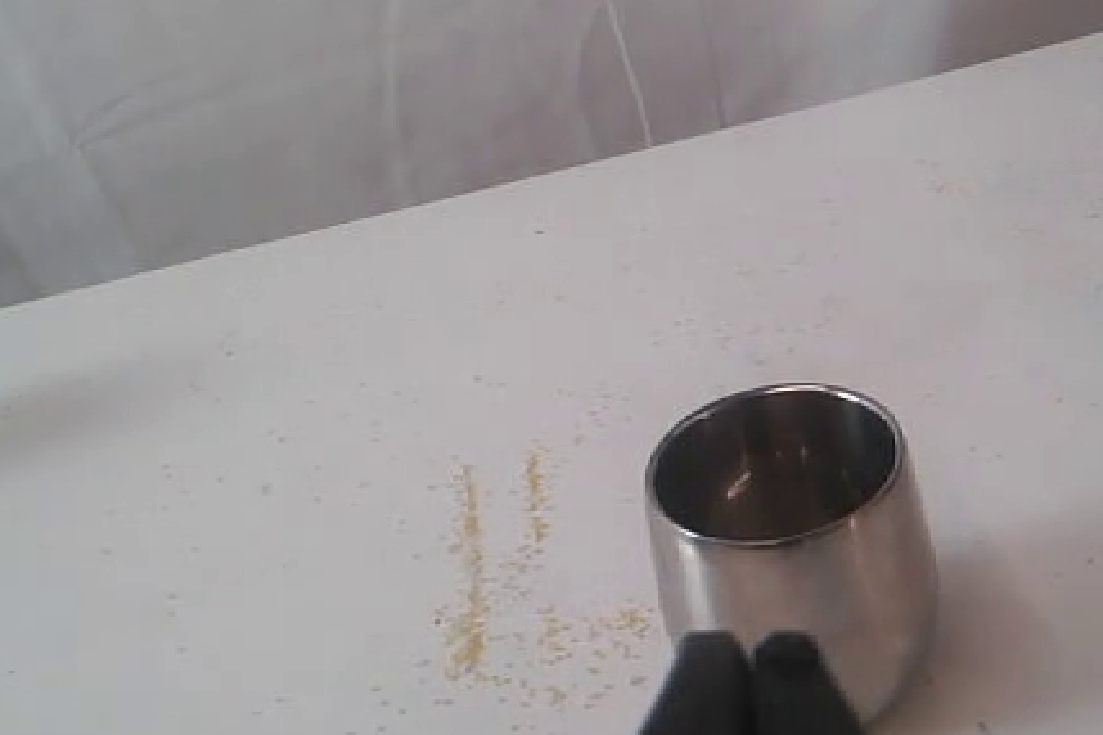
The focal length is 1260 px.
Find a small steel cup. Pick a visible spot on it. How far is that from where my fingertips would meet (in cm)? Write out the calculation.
Where the fingertips would meet: at (750, 725), depth ≈ 12.0 cm
Small steel cup: at (782, 502), depth ≈ 35.2 cm
Ahead = object depth - fingertip depth = 35.2 - 12.0 = 23.2 cm
Right of the fingertips ≈ 1.2 cm
Down from the fingertips ≈ 0.0 cm
Straight-line distance = sqrt(ahead^2 + right^2 + down^2) = sqrt(23.2^2 + 1.2^2 + 0.0^2) = 23.2 cm
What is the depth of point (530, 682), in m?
0.37
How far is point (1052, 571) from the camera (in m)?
0.37
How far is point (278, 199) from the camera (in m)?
0.78
